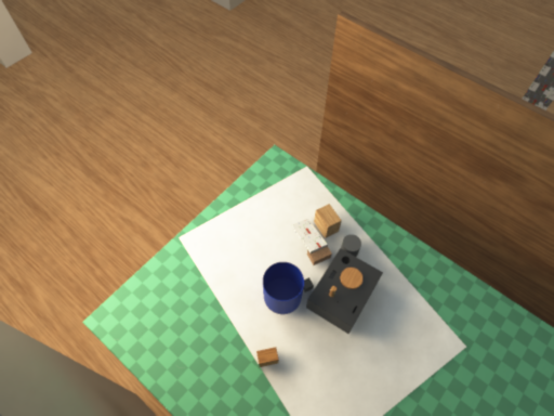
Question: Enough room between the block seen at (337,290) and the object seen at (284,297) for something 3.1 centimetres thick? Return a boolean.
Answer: false

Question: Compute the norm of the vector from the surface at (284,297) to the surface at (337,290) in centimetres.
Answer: 12.8

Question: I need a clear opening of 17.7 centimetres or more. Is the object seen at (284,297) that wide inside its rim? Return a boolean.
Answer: false

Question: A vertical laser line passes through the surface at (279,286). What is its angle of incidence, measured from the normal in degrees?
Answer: 0

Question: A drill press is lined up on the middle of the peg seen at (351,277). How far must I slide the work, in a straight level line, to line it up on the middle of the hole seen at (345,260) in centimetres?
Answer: 4.6

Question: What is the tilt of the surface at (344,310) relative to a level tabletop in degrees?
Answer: 0

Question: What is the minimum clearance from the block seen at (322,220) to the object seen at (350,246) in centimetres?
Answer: 3.5

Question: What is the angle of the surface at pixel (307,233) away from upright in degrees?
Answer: 74

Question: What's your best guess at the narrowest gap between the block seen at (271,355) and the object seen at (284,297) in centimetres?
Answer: 8.0

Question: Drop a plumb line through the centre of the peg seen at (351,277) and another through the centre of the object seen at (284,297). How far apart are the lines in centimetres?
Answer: 15.5

